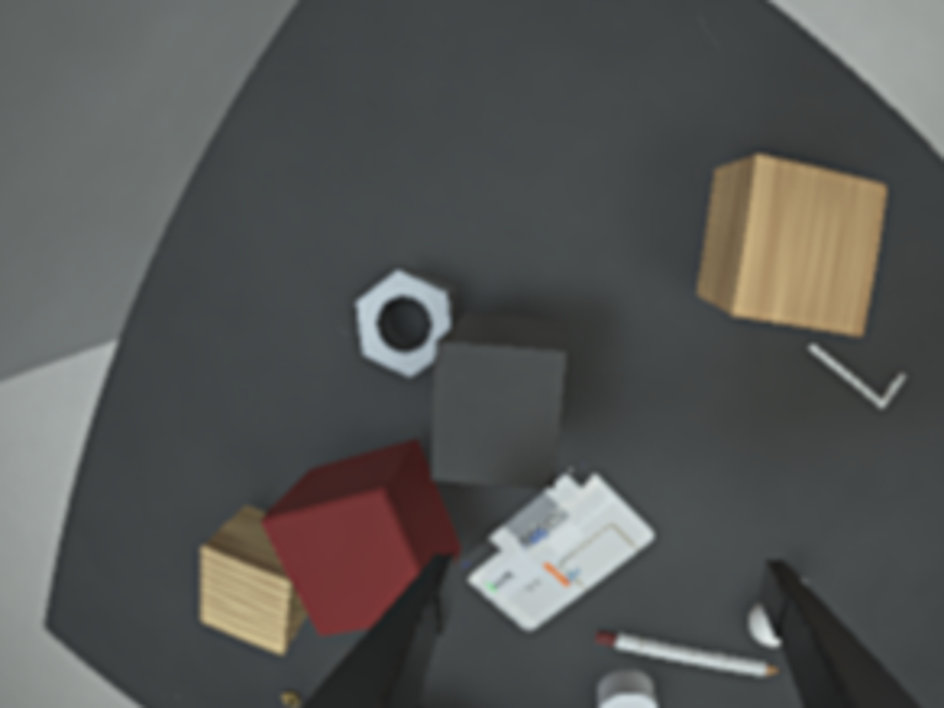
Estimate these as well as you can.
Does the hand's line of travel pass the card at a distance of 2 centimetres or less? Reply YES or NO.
NO.
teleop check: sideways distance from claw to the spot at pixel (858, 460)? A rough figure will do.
Right: 13 centimetres.
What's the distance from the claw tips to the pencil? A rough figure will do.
Around 16 centimetres.
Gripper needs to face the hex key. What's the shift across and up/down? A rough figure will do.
Right: 12 centimetres and up: 3 centimetres.
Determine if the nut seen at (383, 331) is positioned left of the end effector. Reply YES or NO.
YES.
